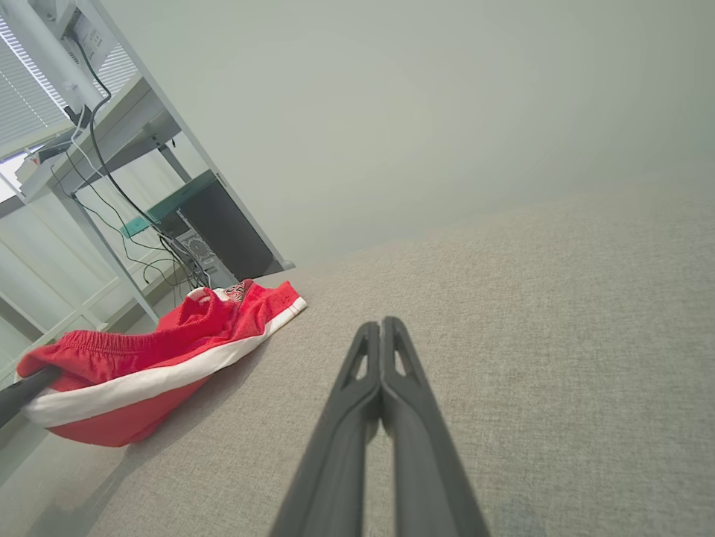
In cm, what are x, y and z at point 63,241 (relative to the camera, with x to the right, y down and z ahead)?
(-178.3, -16.1, 229.9)

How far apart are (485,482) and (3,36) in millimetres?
3443

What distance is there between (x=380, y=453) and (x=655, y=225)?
223mm

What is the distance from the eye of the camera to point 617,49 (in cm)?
47.1

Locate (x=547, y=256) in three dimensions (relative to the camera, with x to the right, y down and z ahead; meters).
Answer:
(0.132, -0.008, 0.252)

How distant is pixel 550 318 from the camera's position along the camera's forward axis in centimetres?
20.0

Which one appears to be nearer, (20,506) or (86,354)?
(86,354)

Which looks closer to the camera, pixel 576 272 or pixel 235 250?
pixel 576 272

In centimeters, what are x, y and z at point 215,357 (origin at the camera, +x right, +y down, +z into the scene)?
(-12.1, 7.6, 31.2)

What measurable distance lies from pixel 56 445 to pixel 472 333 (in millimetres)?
496

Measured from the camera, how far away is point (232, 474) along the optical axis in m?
0.226

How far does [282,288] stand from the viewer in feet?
1.289

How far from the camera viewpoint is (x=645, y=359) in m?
0.154

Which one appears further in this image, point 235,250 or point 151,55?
point 235,250

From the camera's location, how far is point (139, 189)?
278.3 cm

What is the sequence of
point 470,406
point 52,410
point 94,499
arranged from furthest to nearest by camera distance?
1. point 94,499
2. point 52,410
3. point 470,406

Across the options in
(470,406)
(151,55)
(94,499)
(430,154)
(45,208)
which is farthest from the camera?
(45,208)

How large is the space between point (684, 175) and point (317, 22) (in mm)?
566

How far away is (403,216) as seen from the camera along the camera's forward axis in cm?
76.5

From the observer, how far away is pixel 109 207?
8.455 feet

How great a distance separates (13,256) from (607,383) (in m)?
2.848

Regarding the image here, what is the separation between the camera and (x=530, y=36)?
1.659 ft

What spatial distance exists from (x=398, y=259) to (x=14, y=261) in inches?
104.45
